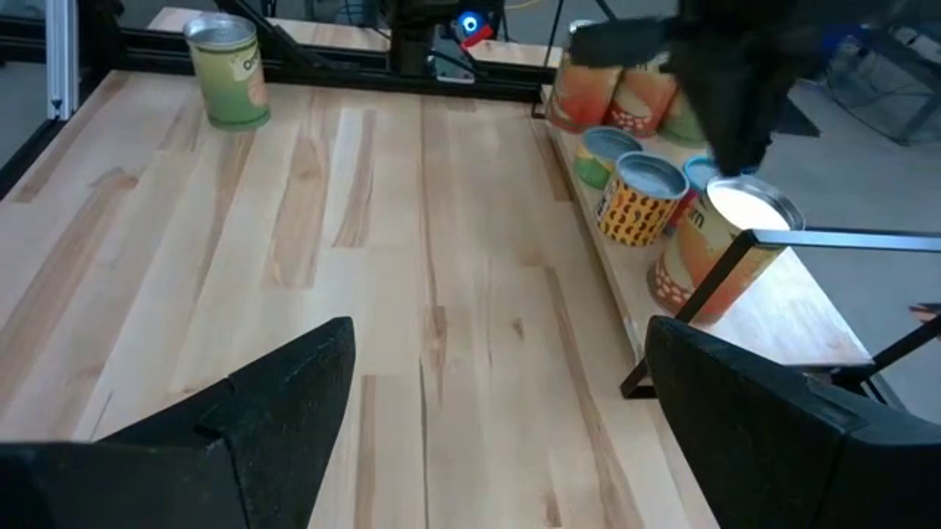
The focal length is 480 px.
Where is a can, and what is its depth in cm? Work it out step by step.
Location: (221, 34)
Opposite edges: (198, 79), (260, 61)
Span in the image = sqrt((260 - 198)^2 + (79 - 61)^2) = 65 px
True span ≈ 6.6 cm
Depth = focal length * true span / span in the image = 480 * 6.6 / 65 = 48.7 cm
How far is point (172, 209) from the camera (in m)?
0.441
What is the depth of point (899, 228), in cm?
201.3
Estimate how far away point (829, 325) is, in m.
0.397
